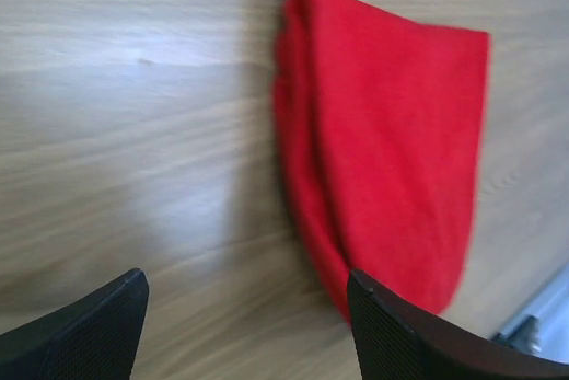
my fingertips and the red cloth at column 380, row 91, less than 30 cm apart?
Yep
